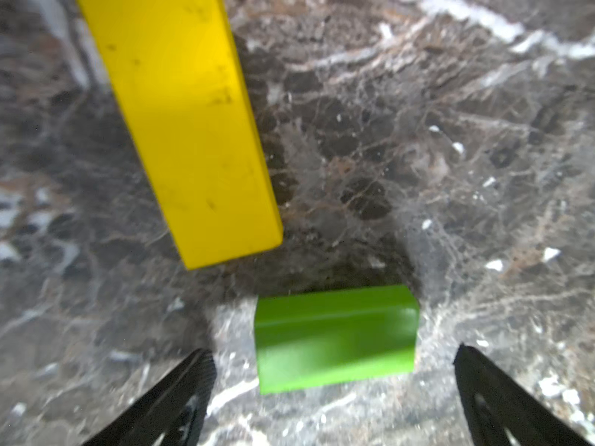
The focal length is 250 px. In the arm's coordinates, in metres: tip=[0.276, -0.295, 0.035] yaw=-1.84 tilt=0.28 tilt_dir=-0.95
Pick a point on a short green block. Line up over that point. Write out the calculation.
Short green block: pixel (335, 339)
Going straight down, the gripper lands at: (331, 358)
Error right in the image: about 0.000 m
Error up in the image: about 0.015 m
Image right, in the arm's axes = (cos(yaw), sin(yaw)) = (cos(-1.84), sin(-1.84)) = (-0.266, -0.964)
Image up, in the arm's axes = (-sin(yaw), cos(yaw)) = (0.964, -0.266)
Move = error right * image right + error up * image up = 0.000 * (-0.266, -0.964) + 0.015 * (0.964, -0.266) = (0.014, -0.004) m
Target = tip + move = (0.276, -0.295) + (0.014, -0.004) = (0.290, -0.299) m
Distance to move = sqrt(0.014^2 + (-0.004)^2) = 0.015 m
Lined up before the move (within 0.02 m)? 0.015 < 0.02, so yes
